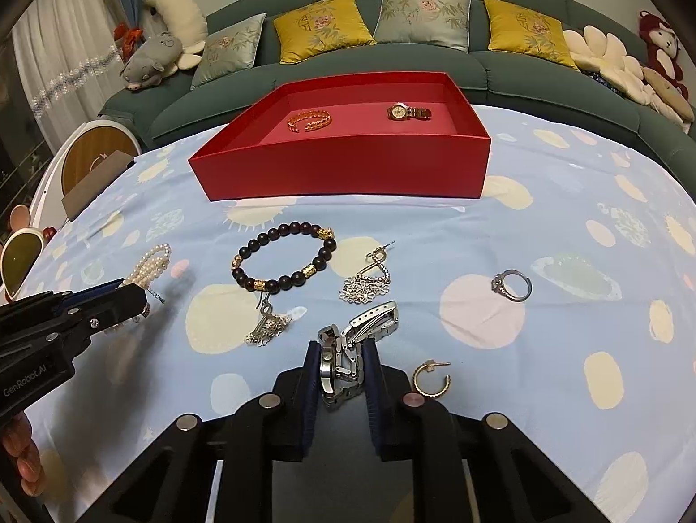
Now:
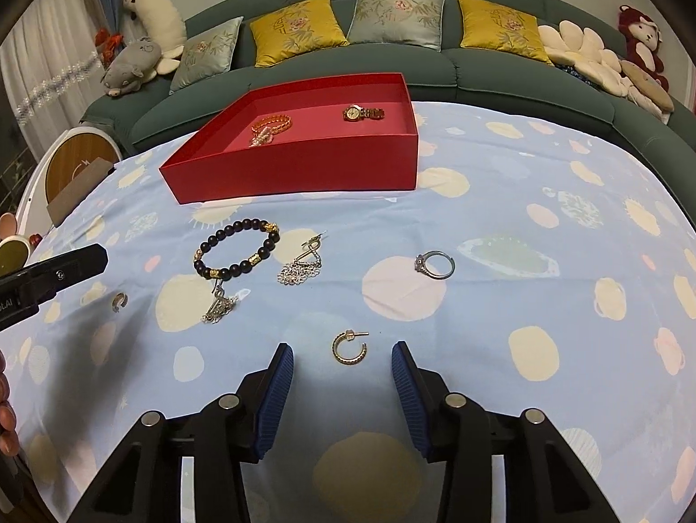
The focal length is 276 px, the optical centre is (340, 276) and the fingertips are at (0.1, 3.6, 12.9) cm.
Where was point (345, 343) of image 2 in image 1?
[425, 375]
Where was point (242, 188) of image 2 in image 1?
[283, 186]
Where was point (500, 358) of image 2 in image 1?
[575, 386]
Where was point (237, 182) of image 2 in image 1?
[277, 179]
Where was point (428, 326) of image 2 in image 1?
[509, 354]
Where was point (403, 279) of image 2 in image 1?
[482, 301]
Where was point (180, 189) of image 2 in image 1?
[211, 185]
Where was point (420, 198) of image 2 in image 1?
[487, 208]
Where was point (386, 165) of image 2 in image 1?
[452, 169]
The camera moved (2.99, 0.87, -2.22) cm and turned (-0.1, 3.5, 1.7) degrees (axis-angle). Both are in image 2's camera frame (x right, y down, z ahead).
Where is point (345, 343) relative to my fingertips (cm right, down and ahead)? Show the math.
In image 1: (425, 375)
Lens distortion: too large to triangulate
Estimated depth: about 13.9 cm
Right of the camera = (x - centre x) * depth / focal length = (345 - 340) * 13.9 / 276 = 0.3 cm
Down from the camera = (y - centre y) * depth / focal length = (343 - 276) * 13.9 / 276 = 3.4 cm
From the fingertips = (right, down, depth) - fingertips = (0.3, 3.4, 13.9) - (0.1, 3.6, 12.9) = (0.2, -0.2, 1.0) cm
Would closing now pinch that exact spot? maybe
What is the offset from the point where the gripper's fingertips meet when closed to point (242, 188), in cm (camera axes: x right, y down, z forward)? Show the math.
In image 1: (283, 186)
Lens distortion: too large to triangulate
Estimated depth: about 22.7 cm
Right of the camera: about -8.8 cm
Down from the camera: about -7.8 cm
From the fingertips = (right, down, depth) - fingertips = (-8.8, -7.8, 22.7) - (0.1, 3.6, 12.9) = (-8.9, -11.4, 9.8) cm
Would closing now pinch that exact spot? no
